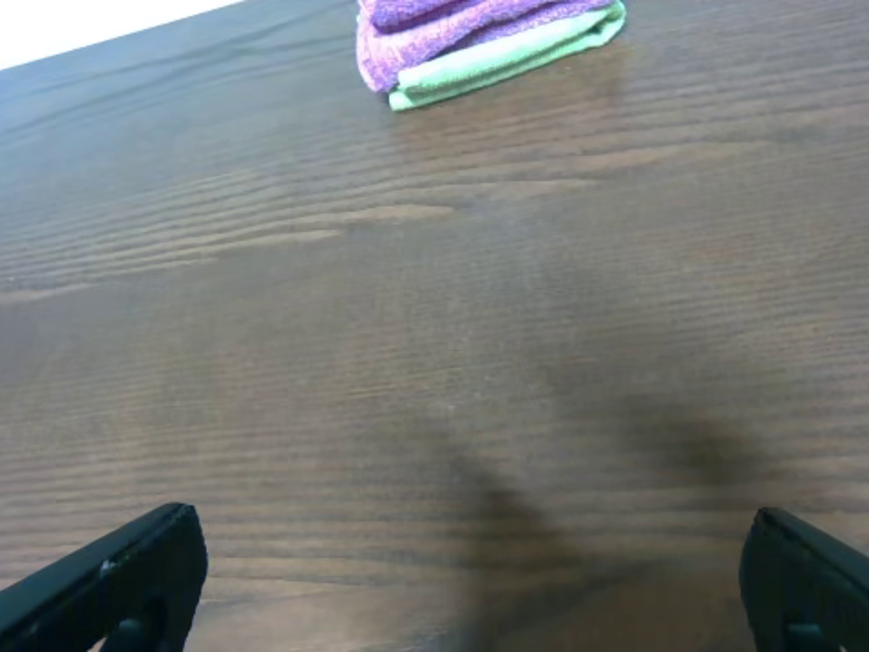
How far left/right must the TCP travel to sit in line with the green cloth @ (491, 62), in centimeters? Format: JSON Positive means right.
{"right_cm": 1.5}
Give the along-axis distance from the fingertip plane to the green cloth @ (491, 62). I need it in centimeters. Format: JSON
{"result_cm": 30.8}
